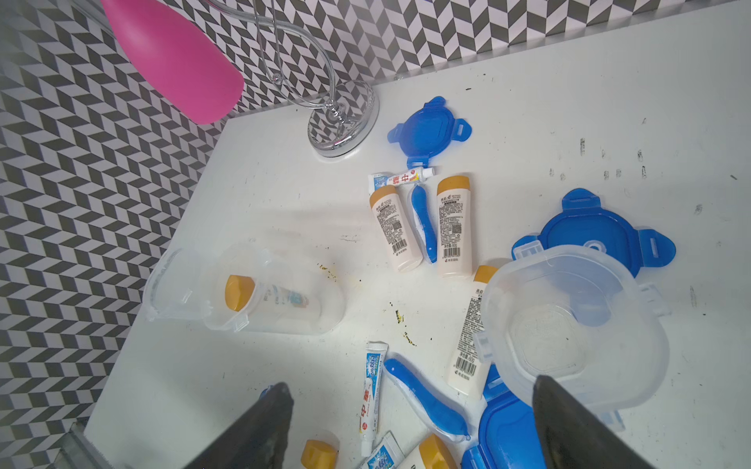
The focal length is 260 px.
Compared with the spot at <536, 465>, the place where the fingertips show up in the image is higher.
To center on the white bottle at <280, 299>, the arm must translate left.
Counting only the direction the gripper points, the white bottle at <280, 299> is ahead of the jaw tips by 139 millimetres.
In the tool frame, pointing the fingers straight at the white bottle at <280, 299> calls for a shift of 113 millimetres left and 67 millimetres down.
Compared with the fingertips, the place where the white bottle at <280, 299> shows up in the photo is higher.
